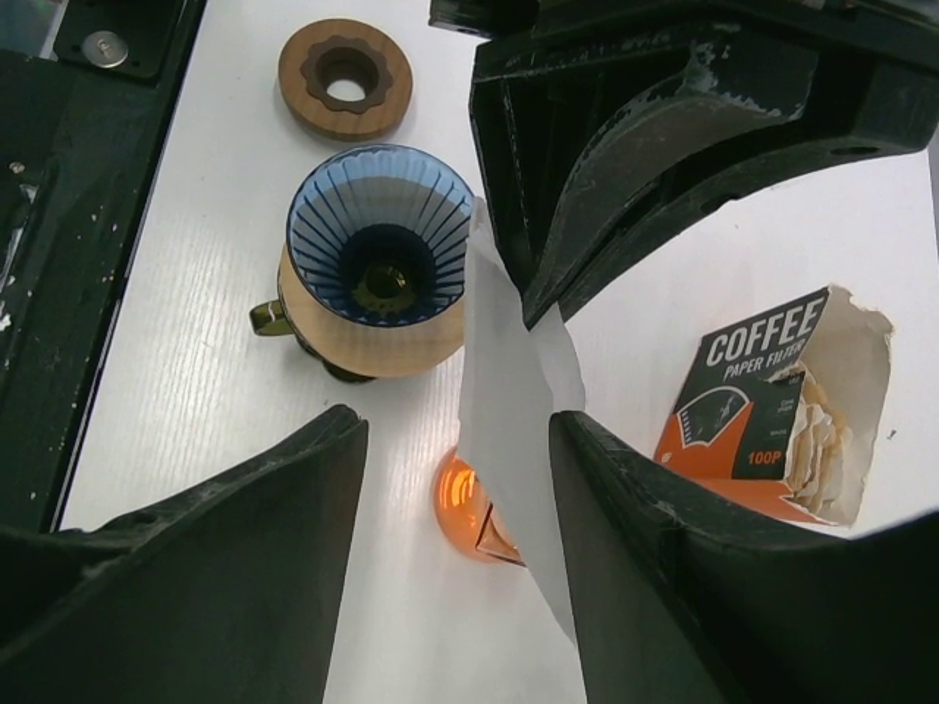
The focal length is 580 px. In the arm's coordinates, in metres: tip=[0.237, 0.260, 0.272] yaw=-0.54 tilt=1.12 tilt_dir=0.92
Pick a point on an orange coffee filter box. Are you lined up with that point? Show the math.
Orange coffee filter box: at (773, 421)
Where the gripper would land if lowered vertically: (375, 460)
Error right in the picture: about 0.227 m
Error up in the picture: about 0.022 m
Picture right, in the arm's axes = (cos(yaw), sin(yaw)) = (cos(-0.54), sin(-0.54)) = (0.858, -0.514)
Picture up, in the arm's axes = (-sin(yaw), cos(yaw)) = (0.514, 0.858)
Move = error right * picture right + error up * picture up = 0.227 * (0.858, -0.514) + 0.022 * (0.514, 0.858) = (0.206, -0.098) m
New position = tip + move = (0.237, 0.260) + (0.206, -0.098) = (0.443, 0.162) m
Distance to move = sqrt(0.206^2 + (-0.098)^2) = 0.228 m
Lined up (within 0.02 m)? 0.228 >= 0.02, so no
